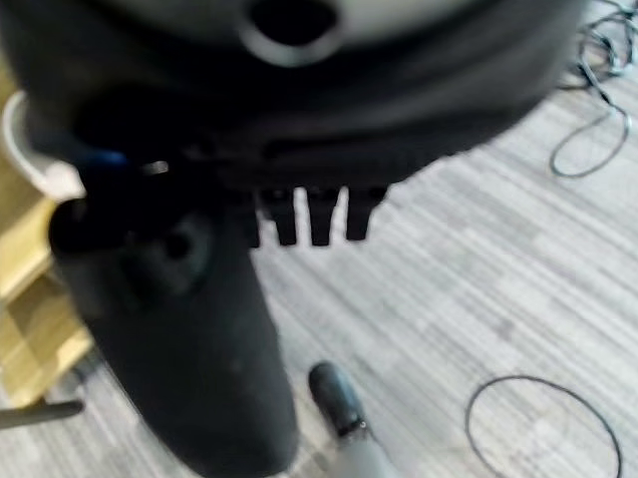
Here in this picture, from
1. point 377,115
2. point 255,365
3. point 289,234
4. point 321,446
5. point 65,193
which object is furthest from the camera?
point 321,446

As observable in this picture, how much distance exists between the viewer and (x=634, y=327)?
47.9cm

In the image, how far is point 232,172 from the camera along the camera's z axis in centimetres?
6.6

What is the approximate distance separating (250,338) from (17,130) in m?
0.425

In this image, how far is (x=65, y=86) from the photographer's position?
4.7cm

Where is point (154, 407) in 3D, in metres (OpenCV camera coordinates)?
(-0.045, 0.046, 0.081)

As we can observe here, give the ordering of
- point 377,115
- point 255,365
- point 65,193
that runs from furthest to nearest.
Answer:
point 65,193 > point 255,365 > point 377,115

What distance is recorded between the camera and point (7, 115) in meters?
0.315

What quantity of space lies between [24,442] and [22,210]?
49.8 centimetres

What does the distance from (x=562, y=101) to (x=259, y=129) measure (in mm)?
798

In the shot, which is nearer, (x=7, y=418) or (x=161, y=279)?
(x=161, y=279)

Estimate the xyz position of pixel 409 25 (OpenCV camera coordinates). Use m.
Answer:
(0.012, -0.029, 0.041)

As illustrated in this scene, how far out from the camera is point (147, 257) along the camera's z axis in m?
0.060

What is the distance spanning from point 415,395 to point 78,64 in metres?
0.564

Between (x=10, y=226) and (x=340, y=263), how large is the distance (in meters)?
0.478

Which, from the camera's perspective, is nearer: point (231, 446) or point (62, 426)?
point (231, 446)

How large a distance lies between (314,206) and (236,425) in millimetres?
77

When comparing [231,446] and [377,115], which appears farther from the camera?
[231,446]

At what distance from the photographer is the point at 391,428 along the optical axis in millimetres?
478

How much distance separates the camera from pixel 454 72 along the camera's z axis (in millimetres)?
45

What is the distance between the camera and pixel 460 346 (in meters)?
0.508

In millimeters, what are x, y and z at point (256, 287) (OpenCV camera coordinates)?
(-18, 14, 86)

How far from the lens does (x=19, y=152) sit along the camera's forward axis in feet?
1.076
